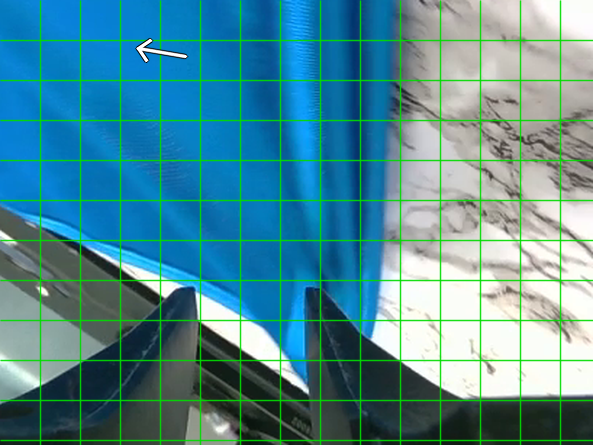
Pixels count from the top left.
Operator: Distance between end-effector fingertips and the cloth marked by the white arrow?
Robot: 0.070 m
